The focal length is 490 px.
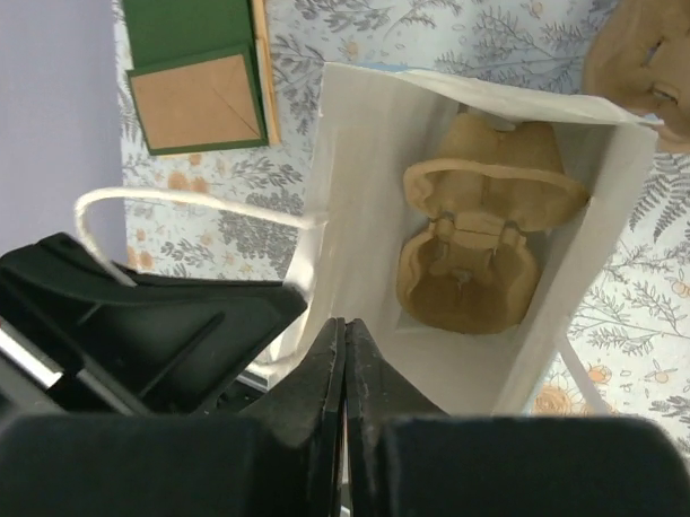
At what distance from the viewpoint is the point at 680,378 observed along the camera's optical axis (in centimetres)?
38.6

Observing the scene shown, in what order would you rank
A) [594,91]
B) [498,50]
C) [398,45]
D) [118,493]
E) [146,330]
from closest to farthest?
[118,493] < [146,330] < [594,91] < [498,50] < [398,45]

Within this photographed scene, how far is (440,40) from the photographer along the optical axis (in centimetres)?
42.6

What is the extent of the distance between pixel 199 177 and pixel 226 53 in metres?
0.164

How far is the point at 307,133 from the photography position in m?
0.522

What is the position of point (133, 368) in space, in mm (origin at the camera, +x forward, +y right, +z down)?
(209, -91, 47)

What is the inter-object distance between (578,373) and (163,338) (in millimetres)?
364

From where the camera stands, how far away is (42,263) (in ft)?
0.653

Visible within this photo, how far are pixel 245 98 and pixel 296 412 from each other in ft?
1.669

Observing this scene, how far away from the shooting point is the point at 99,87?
68.7 cm

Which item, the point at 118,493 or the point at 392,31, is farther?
the point at 392,31

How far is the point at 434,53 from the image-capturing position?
432mm

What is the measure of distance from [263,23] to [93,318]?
16.25 inches

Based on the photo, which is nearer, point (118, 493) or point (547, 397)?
point (118, 493)

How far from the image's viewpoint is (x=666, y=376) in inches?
15.40

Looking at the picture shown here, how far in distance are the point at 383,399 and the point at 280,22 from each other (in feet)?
1.669

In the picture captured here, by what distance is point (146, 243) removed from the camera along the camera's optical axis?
2.339 ft

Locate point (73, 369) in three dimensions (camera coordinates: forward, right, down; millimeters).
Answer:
(192, -107, 44)

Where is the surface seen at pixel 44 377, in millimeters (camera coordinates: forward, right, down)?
(185, -114, 45)

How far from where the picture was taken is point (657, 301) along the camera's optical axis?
38.3cm

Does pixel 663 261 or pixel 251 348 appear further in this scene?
pixel 663 261

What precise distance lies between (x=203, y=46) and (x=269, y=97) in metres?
0.102

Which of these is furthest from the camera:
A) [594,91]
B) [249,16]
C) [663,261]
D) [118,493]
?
[249,16]
